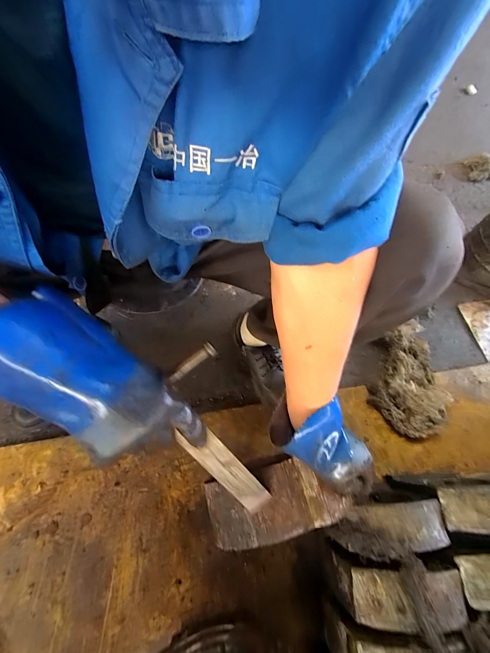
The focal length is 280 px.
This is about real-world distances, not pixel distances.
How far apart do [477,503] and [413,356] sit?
0.342 metres

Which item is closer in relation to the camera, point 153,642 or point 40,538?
point 153,642

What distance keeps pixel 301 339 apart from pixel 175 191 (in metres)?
0.186

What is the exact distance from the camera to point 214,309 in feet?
2.544

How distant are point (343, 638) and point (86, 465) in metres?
0.521

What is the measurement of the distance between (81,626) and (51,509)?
0.194m

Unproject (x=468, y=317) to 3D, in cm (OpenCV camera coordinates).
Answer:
(62.0, -2.4, 78.3)

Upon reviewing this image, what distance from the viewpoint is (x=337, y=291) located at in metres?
0.260

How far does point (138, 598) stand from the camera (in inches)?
19.49

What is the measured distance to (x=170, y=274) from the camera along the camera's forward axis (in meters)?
0.389

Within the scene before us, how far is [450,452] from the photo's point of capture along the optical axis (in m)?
0.634

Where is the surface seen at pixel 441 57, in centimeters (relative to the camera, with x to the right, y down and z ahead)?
(10.9, -15.0, 15.7)

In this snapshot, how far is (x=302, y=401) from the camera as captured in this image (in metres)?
0.343

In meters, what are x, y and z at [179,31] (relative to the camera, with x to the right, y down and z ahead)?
(-0.030, -0.135, 0.129)

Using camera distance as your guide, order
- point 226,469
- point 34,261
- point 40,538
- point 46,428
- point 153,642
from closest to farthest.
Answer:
1. point 34,261
2. point 226,469
3. point 153,642
4. point 40,538
5. point 46,428

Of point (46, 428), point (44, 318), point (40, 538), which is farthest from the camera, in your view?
point (46, 428)

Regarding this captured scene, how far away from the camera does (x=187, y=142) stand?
0.192m

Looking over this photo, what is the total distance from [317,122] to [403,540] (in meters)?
0.517

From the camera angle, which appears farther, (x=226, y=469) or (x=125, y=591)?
(x=125, y=591)

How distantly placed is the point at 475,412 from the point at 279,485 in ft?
1.913

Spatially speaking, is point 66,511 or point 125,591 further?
point 66,511

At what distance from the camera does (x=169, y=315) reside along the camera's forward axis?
2.327 feet

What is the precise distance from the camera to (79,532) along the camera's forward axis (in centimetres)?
53.2
